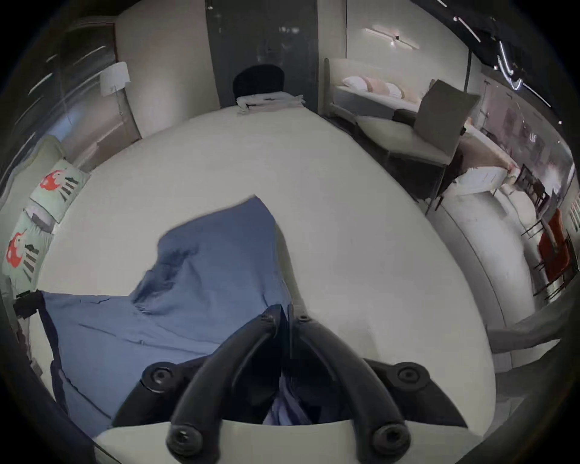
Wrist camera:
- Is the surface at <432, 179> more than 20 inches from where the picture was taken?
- yes
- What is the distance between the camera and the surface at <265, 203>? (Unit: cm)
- 27.0 centimetres
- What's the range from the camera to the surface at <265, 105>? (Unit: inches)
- 25.1 inches
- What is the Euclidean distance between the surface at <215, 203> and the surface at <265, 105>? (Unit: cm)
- 64.0 centimetres
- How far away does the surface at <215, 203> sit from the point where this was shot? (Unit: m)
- 0.274 metres
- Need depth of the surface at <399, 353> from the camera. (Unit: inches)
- 5.2 inches
